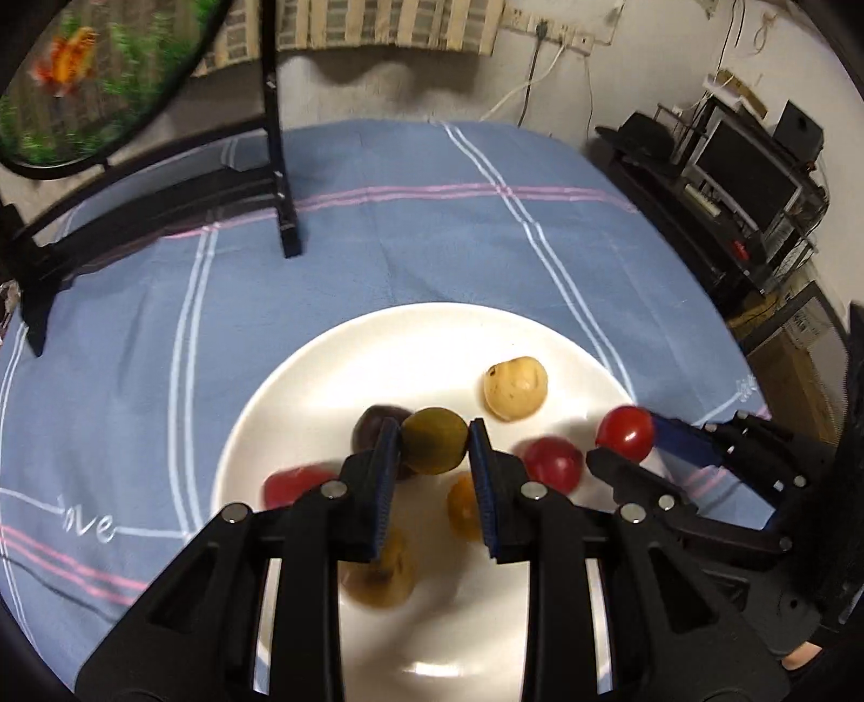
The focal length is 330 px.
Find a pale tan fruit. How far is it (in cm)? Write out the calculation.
Position in the image: (516, 389)
Endpoints: (482, 398), (548, 381)
Size in the image = sqrt((548 - 482)**2 + (398 - 381)**2) = 68 px
True size ~ 4.0 cm
Depth = focal length * true size / size in the image = 330 * 4.0 / 68 = 19.4 cm
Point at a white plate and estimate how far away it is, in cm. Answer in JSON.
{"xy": [422, 335], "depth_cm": 20.4}
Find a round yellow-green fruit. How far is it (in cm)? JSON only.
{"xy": [435, 440], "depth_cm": 11.4}
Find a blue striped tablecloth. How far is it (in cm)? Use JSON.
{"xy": [378, 227], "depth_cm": 28.1}
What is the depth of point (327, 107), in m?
0.713
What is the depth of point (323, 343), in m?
0.182
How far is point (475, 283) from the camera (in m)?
0.257
